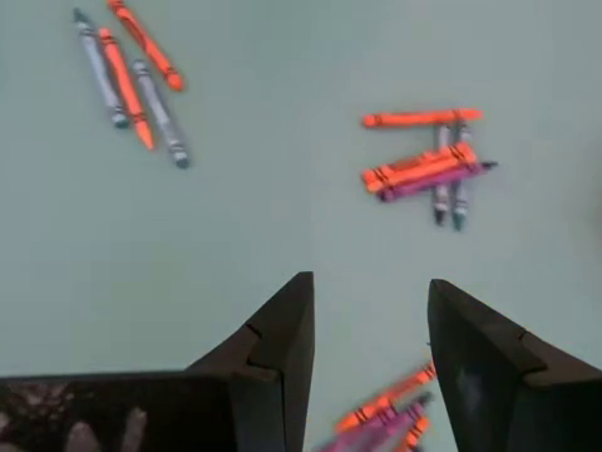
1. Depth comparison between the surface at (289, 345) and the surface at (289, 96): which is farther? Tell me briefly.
The more distant is the surface at (289, 96).
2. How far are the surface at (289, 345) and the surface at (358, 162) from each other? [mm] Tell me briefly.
Around 258 millimeters.
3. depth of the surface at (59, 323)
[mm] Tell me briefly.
293 millimeters or so.
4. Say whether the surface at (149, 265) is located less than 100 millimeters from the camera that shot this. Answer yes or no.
no
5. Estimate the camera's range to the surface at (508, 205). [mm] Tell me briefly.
I'd estimate 315 millimeters.
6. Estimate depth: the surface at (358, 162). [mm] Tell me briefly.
The depth is 312 millimeters.
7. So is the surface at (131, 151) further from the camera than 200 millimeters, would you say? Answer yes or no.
yes
